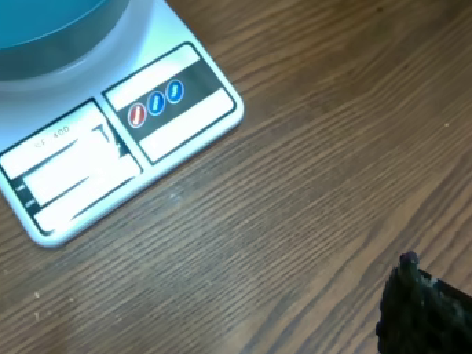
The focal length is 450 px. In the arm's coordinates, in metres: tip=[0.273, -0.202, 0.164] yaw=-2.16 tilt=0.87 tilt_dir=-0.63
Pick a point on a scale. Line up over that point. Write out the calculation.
Scale: pixel (81, 131)
Where the gripper would land: (159, 309)
Offset right in the picture ≈ -0.050 m
Offset up in the picture ≈ 0.098 m
Picture right, in the arm's axes = (cos(yaw), sin(yaw)) = (cos(-2.16), sin(-2.16)) = (-0.556, -0.831)
Picture up, in the arm's axes = (-sin(yaw), cos(yaw)) = (0.831, -0.556)
Move = offset right × picture right + offset up × picture up = -0.050 × (-0.556, -0.831) + 0.098 × (0.831, -0.556) = (0.109, -0.013) m
Target = tip + move = (0.273, -0.202) + (0.109, -0.013) = (0.382, -0.215) m
Length of the move = √(0.109² + (-0.013)²) = 0.110 m
Already lined up (within 0.02 m)? 0.110 ≥ 0.02, so no
